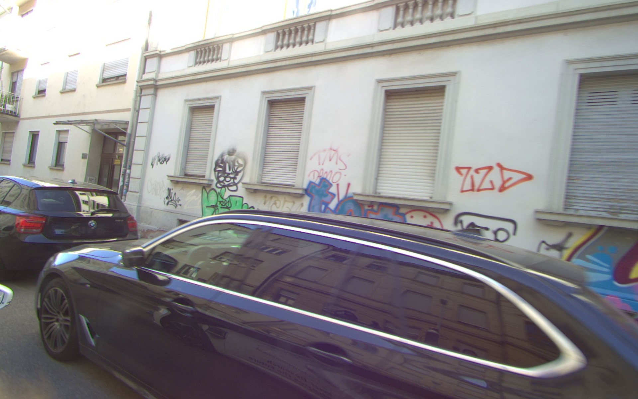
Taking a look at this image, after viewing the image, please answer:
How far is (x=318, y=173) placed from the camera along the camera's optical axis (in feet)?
21.3

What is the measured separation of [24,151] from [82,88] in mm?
5411

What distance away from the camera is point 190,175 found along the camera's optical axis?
8.73 metres

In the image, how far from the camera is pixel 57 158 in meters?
13.1

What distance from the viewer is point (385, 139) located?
5.94 meters

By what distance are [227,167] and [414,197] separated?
447 centimetres

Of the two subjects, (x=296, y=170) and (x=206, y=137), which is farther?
(x=206, y=137)

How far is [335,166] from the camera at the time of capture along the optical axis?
6.29m

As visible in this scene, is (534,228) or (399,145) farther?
(399,145)

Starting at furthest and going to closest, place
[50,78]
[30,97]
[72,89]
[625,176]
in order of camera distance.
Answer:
[30,97] > [50,78] > [72,89] > [625,176]

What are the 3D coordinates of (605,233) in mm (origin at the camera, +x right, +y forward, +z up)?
(3644, 4187, -306)

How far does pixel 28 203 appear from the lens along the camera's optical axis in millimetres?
4333

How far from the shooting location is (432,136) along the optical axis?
554cm

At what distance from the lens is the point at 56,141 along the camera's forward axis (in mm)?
13084

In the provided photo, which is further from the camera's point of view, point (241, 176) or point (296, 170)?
point (241, 176)

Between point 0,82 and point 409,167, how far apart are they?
19.1 meters

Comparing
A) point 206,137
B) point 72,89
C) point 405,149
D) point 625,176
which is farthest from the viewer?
point 72,89

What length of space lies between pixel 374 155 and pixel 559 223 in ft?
9.42

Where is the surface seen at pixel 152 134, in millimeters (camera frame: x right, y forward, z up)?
(-4924, 9599, 2073)

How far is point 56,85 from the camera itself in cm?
1336

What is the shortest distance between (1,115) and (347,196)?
17488 mm

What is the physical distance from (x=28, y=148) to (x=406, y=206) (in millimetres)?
17166

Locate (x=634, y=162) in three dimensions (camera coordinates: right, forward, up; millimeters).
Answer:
(4011, 4188, 569)
